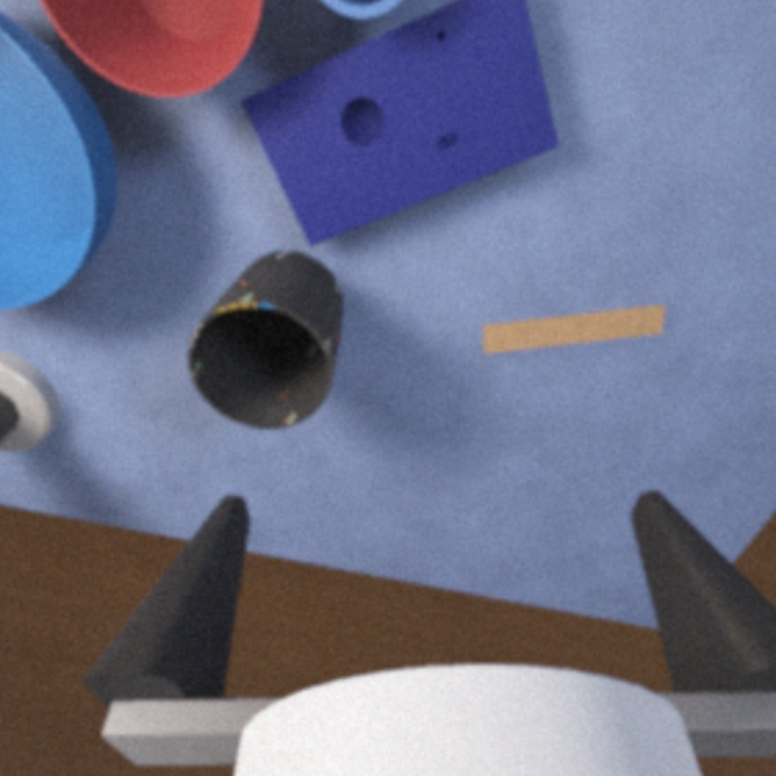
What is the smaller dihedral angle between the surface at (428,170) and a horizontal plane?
0°
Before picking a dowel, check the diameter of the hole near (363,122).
27 millimeters
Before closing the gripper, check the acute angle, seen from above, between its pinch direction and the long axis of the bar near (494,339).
7°
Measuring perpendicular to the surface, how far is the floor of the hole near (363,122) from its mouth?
14 millimeters
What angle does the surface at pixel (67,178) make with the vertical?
90°
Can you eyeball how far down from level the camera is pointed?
60°
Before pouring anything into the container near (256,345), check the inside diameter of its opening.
81 millimeters
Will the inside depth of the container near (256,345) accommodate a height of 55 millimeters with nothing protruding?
Yes
